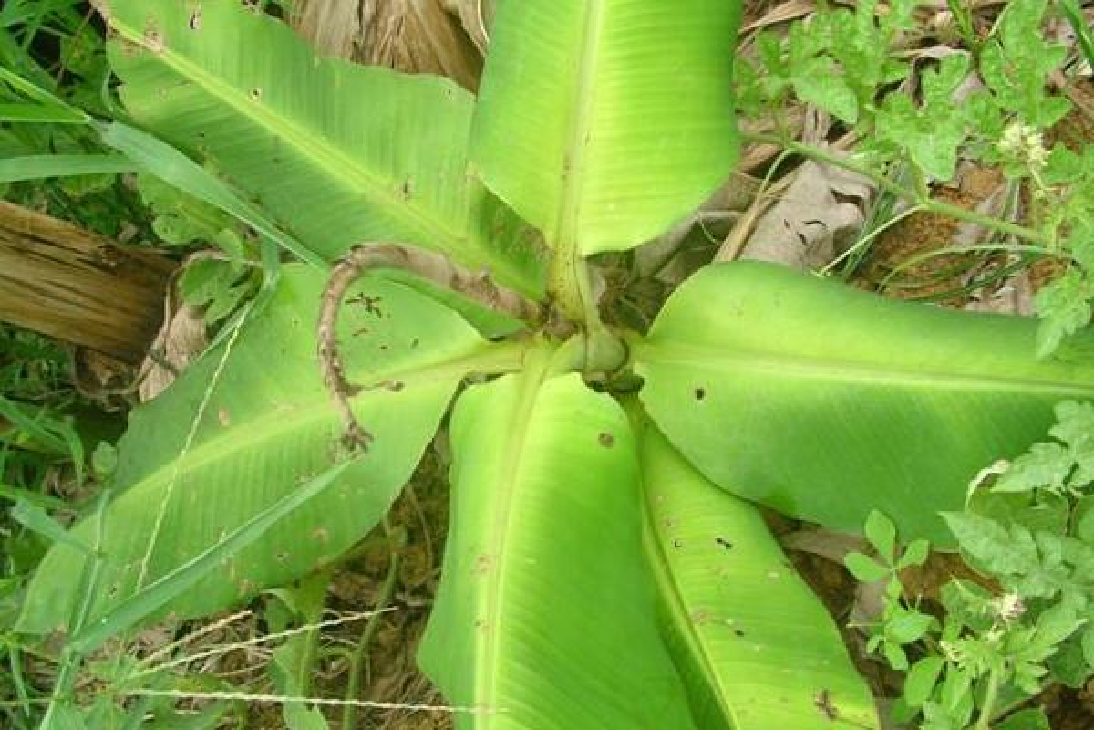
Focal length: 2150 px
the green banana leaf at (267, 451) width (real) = 0.24 meters
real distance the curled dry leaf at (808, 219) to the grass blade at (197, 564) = 0.83 meters
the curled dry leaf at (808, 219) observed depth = 2.39 meters
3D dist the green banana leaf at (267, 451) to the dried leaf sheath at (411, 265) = 0.38 meters
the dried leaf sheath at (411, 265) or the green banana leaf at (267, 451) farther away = the green banana leaf
